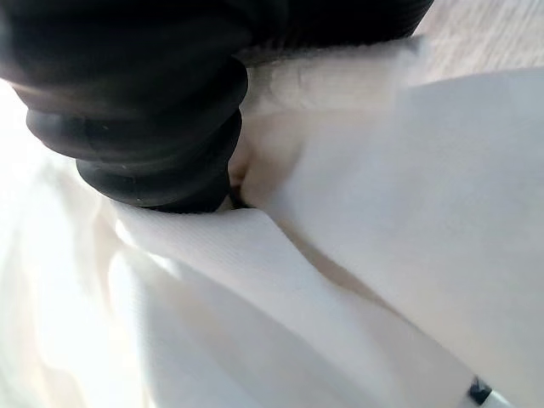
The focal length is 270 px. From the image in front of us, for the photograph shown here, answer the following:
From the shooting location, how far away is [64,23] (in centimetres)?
4.2

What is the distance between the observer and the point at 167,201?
6.4cm

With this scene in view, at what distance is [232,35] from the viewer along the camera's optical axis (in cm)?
5.2

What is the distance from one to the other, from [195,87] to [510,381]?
121 mm

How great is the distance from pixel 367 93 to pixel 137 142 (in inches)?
2.33

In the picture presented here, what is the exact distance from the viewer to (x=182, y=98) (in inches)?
2.25

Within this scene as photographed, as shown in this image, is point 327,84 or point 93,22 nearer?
point 93,22

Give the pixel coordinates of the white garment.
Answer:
[382, 212]

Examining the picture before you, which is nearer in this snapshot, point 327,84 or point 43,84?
point 43,84

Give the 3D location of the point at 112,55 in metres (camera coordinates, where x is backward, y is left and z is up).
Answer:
(-0.046, 0.025, 0.028)

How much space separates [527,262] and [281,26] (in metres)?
0.096

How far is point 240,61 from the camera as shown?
0.204 ft

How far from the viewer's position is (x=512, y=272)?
0.080 m

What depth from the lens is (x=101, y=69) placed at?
47 mm

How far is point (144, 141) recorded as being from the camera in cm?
6.1

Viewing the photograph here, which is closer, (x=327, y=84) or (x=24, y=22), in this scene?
(x=24, y=22)

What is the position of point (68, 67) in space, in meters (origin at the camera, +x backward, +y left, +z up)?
(-0.046, 0.033, 0.026)
